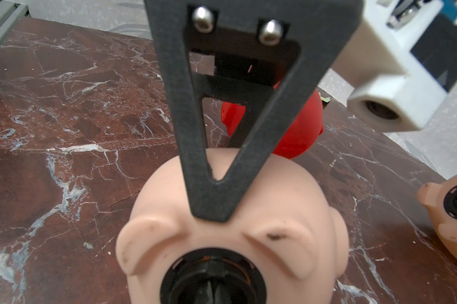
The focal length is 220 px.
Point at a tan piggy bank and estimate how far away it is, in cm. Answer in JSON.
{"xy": [284, 229], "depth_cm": 7.5}
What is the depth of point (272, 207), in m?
0.08
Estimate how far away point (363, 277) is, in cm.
20.6
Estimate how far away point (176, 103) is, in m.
0.07
